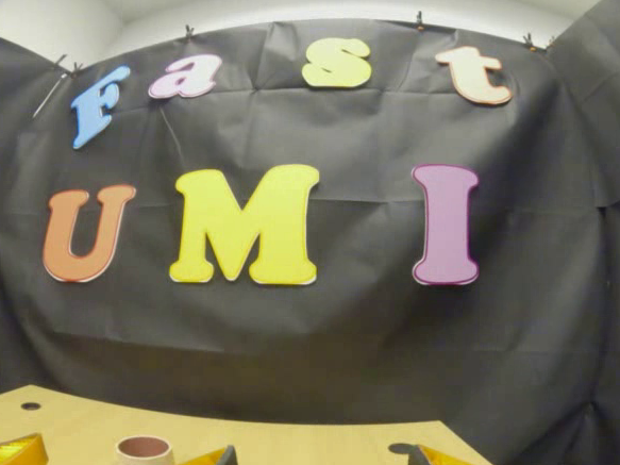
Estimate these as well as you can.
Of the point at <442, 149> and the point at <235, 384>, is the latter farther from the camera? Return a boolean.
false

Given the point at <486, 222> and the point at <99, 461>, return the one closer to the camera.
the point at <99, 461>

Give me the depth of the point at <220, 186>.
826 mm

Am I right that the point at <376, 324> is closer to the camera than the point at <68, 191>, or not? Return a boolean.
true

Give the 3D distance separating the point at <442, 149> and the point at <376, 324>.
516 mm

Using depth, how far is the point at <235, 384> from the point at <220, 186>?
540 mm

